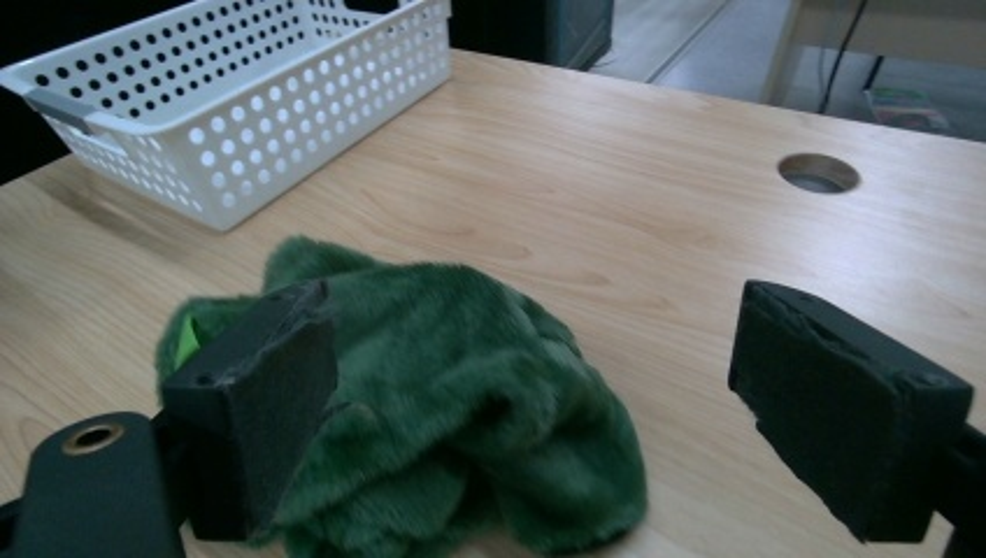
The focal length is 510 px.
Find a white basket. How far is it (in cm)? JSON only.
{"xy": [233, 94], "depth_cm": 30.8}
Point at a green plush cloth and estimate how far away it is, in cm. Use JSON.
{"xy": [466, 394], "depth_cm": 16.5}
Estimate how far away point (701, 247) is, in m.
0.297
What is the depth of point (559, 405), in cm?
17.0
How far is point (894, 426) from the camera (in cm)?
6.1
